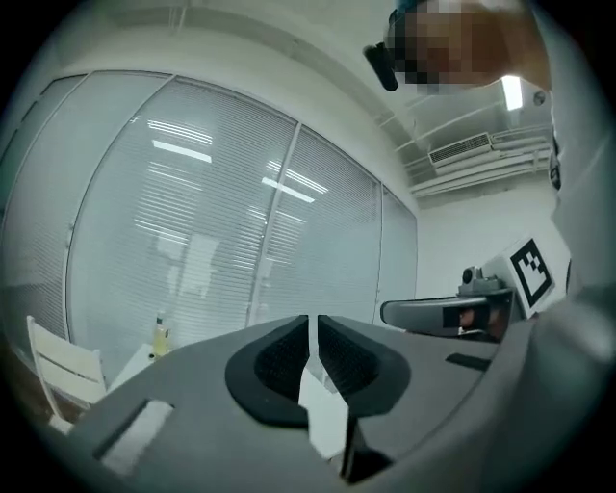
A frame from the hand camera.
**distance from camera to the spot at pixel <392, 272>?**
Close to 145.3 cm.

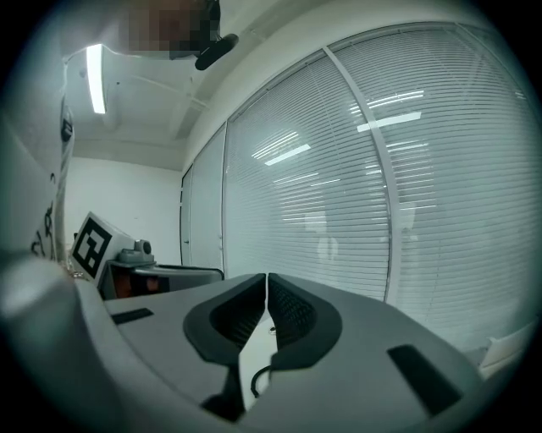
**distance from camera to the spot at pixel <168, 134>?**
Close to 230.1 cm.

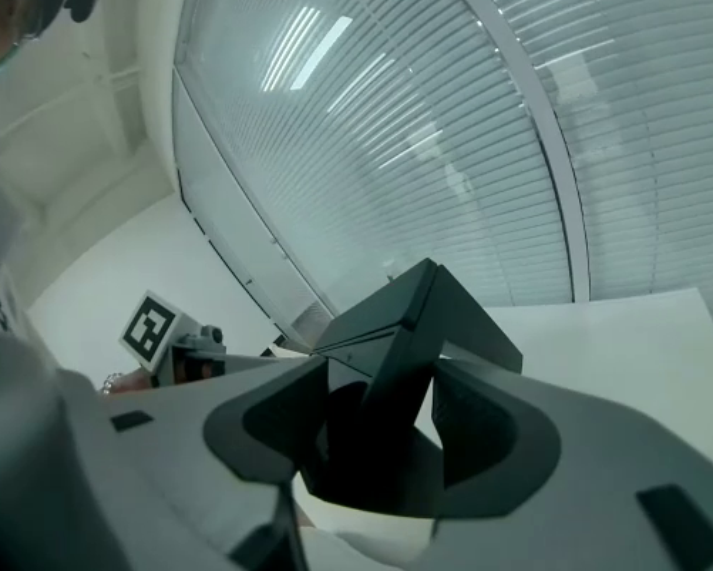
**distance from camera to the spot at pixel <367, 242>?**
Close to 67.0 cm.

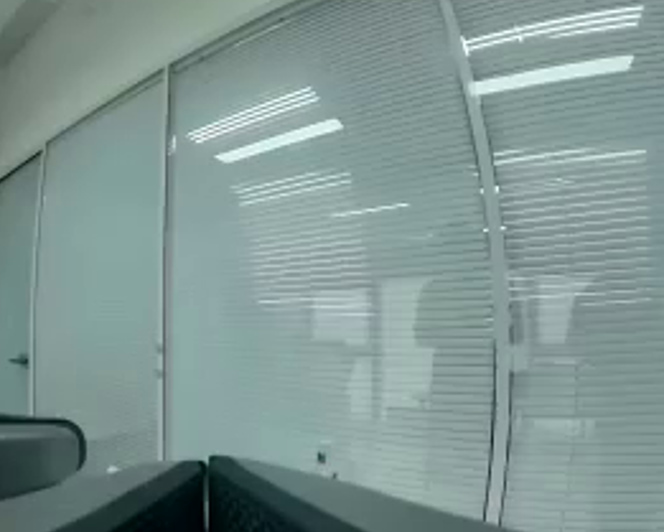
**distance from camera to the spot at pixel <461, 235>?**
Close to 97.1 cm.

